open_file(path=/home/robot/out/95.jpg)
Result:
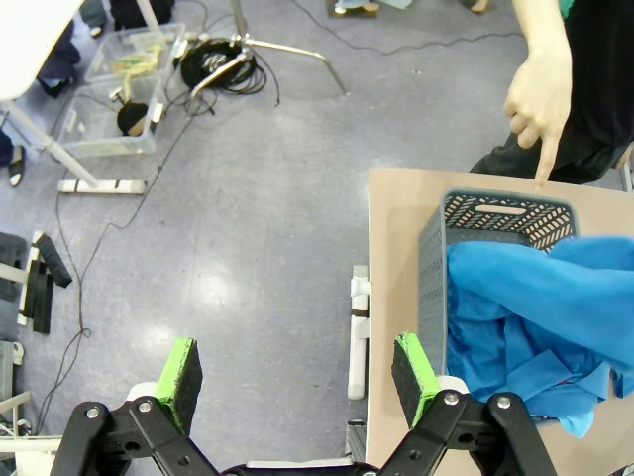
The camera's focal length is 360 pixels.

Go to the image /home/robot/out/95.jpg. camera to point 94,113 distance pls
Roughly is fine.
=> Its depth is about 1.6 m.
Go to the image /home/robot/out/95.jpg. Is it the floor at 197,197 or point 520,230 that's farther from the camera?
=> The floor at 197,197, by depth.
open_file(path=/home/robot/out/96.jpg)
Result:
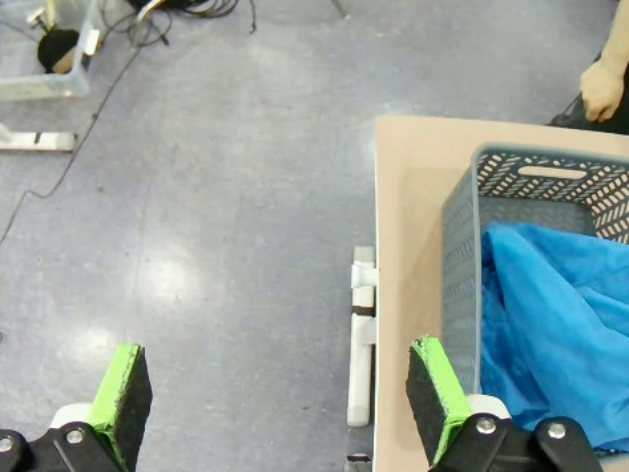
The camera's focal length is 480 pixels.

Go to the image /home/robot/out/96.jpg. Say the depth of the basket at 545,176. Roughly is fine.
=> It's about 0.5 m away.
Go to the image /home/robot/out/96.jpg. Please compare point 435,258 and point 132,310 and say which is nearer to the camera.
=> That's point 435,258.
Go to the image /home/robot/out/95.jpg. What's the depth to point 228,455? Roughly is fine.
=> It's roughly 1.2 m from the lens.
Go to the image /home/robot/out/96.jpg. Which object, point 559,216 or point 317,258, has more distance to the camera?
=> Probably point 317,258.
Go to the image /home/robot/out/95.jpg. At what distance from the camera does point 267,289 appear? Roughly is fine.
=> The depth is 1.4 m.
